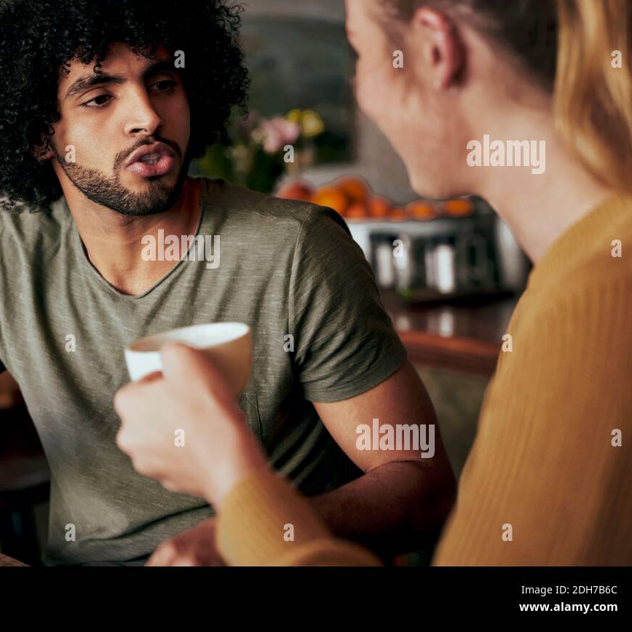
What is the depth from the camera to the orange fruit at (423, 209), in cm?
304.3
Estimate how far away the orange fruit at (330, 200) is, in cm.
307.6
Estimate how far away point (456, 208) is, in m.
3.057
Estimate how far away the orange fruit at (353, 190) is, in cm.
309.2
